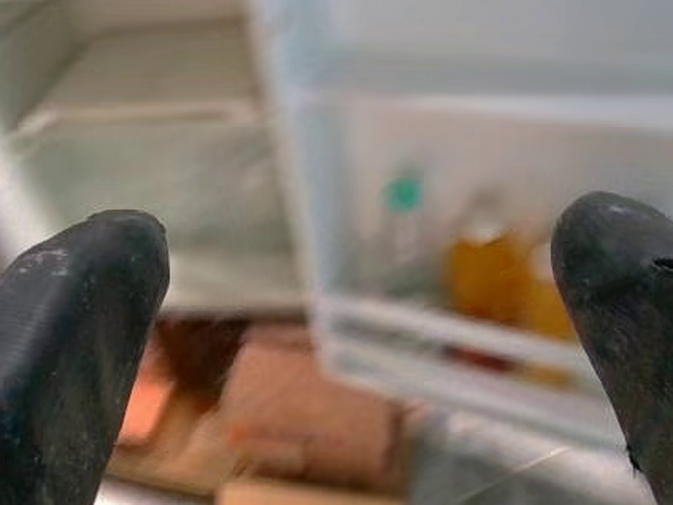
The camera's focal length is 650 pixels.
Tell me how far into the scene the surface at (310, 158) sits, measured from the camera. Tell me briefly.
Somewhere near 0.499 metres.
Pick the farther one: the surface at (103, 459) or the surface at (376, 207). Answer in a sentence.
That would be the surface at (376, 207).
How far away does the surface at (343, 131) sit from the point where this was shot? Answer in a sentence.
It's 0.500 metres away.
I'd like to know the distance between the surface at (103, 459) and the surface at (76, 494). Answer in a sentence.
It comes to 0.008 metres.
